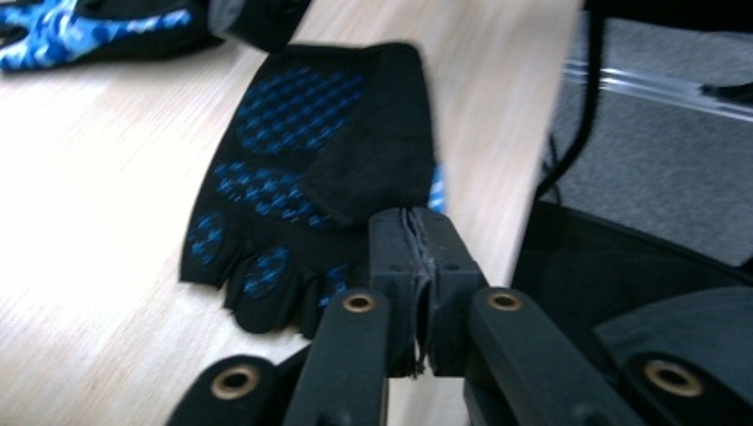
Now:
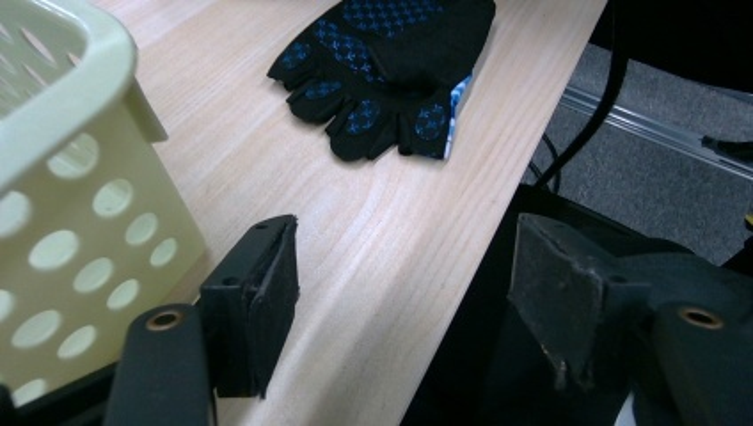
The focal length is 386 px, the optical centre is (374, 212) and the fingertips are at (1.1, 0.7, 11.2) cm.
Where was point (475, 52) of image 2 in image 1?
[427, 127]
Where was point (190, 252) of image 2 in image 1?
out of view
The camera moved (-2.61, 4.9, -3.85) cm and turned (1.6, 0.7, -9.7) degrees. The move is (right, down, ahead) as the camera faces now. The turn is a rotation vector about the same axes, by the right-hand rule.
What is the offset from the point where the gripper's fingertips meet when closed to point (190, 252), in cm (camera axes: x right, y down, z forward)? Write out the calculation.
Same point in image 1: out of view, so can't triangulate
Depth by eye ≈ 12.7 cm
Right of the camera = (x − centre x) × depth / focal length = (190 − 374) × 12.7 / 386 = -6.1 cm
Down from the camera = (y − centre y) × depth / focal length = (252 − 212) × 12.7 / 386 = 1.3 cm
Offset = (right, down, depth) − fingertips = (-6.1, 1.3, 12.7) − (1.1, 0.7, 11.2) = (-7.2, 0.6, 1.5) cm
Between the fingers? no
